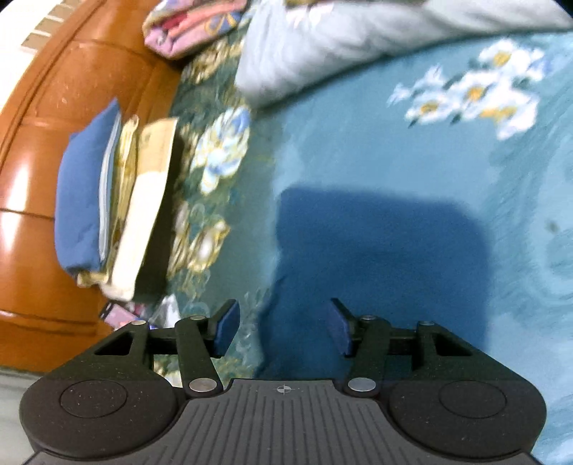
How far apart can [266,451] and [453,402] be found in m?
0.043

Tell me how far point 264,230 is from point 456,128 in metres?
0.293

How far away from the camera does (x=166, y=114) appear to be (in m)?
0.779

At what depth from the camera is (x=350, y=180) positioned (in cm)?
31.3

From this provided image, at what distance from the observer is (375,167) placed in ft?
0.962

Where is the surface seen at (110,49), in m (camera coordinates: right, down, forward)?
(-0.605, -0.684, 0.583)

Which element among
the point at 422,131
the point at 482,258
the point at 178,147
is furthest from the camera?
the point at 178,147

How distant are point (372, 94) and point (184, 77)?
771mm

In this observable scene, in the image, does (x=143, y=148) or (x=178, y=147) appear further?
(x=178, y=147)

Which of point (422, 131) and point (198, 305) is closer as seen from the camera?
point (422, 131)

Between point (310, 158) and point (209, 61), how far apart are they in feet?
2.046

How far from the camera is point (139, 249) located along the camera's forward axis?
18.69 inches

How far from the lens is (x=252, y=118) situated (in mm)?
467

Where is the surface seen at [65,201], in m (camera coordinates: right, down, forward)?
(-0.494, -0.103, 0.444)

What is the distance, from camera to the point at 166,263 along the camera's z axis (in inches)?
22.26

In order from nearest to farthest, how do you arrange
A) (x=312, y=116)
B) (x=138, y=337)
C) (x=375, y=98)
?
(x=138, y=337) < (x=375, y=98) < (x=312, y=116)

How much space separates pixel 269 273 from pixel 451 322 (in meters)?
0.242

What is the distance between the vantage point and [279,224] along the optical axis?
0.375m

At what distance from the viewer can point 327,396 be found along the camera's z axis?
5.4cm

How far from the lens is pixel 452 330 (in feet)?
0.680

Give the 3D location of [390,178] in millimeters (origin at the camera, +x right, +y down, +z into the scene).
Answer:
(118, -77, 279)

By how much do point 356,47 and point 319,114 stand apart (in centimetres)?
12.0

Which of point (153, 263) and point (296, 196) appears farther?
point (153, 263)
